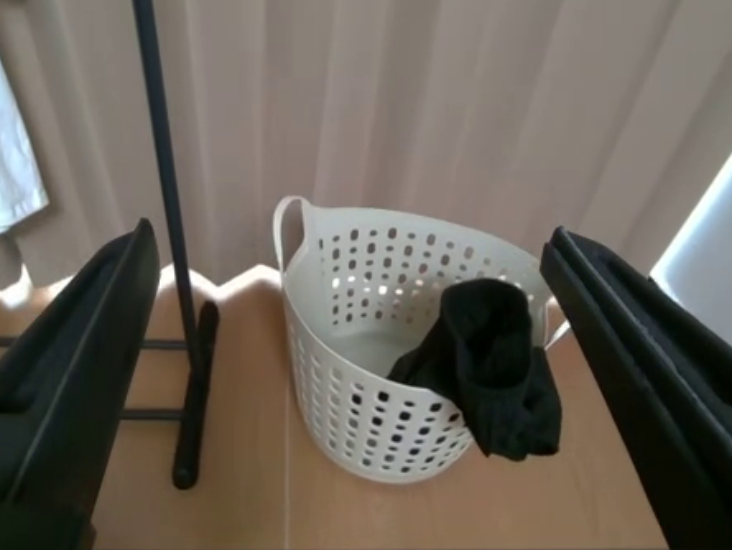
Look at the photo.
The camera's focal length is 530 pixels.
(1) Guess how far pixel (382, 251) is from the lens. Tell me briefly.
Solution: Maybe 105.1 centimetres.
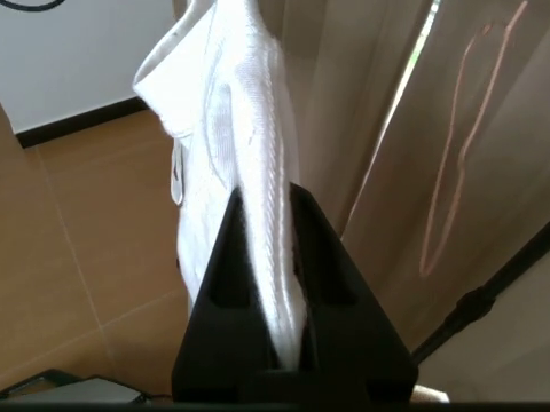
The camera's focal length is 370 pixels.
(2) Guess how far pixel (474, 199) is from the lens. Tell me briefly.
Solution: Maybe 81.2 centimetres.
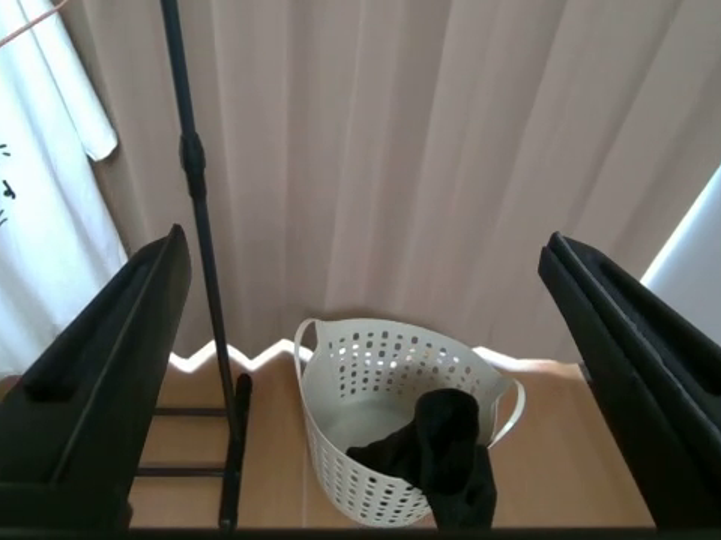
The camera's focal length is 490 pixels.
(3) Guess how far pixel (442, 270) is from the lens. Tell me briefly.
Solution: Maybe 128.8 centimetres.
